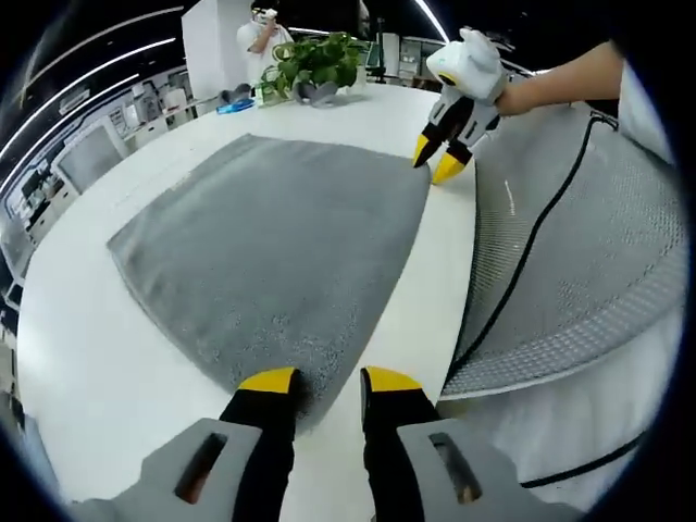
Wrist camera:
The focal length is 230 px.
[request] Give the 3D distance separating the surface at (473, 385) and the grey towel seen at (271, 256). I need it in centimeters. Round it. Reply in plain English.
[reply] Close to 17cm.
[request] Give the 3D distance separating the surface at (239, 401) and the surface at (250, 263). I need it in centimeters. Round it. Reply in plain English.
[reply] Close to 12cm.
[request] Give the 3D distance separating the surface at (496, 301) and the surface at (323, 253). I need it in centimeters. Round it. Reply in plain English.
[reply] Close to 14cm.
[request] Give the 3D distance separating the surface at (388, 256) and the surface at (450, 101). I need it in centimeters. Round it. Reply in plain English.
[reply] Close to 23cm.
[request] The grey towel seen at (271, 256) and the surface at (450, 101): which is further from the camera? Reply in plain English.
[reply] The surface at (450, 101) sits farther back.
[request] What distance is the surface at (388, 256) from the camera at? I need it in centimeters. Round it. Reply in plain English.
[reply] Maybe 18cm.
[request] Guess how far the surface at (323, 253) is from the lens. I need it in centimeters. Round it. Reply in plain English.
[reply] Somewhere near 18cm.
[request] If I'm looking through this camera, how far away is the surface at (473, 385)? I need it in centimeters. Round it. Reply in plain English.
[reply] Roughly 10cm from the viewpoint.
